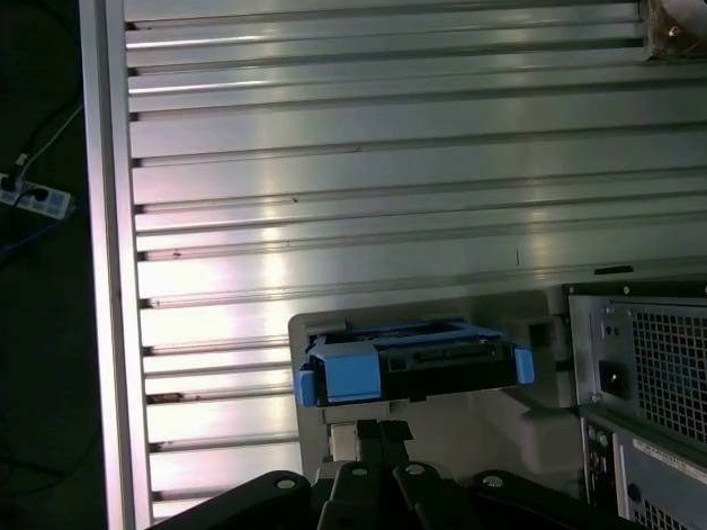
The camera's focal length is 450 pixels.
Please compare pixel (682, 245) and pixel (103, 510) and say which is nearer to the camera. Format: JSON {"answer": "pixel (682, 245)"}
Any idea how far the disk at (427, 371) is from pixel (103, 510)? Use millimeters. No need to be exact. Format: JSON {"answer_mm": 1305}
Please give distance of pixel (197, 228) from pixel (610, 114). Use millimeters. No need to be exact. Format: JSON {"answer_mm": 372}
Could you tell me how far apart pixel (510, 360) and pixel (682, 245) really are? Use millimeters. No need to be exact. Format: JSON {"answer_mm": 275}
If I'm looking through this camera, how far away is the disk at (427, 371)? Use millimeters. No need to be exact. Format: JSON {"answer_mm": 220}
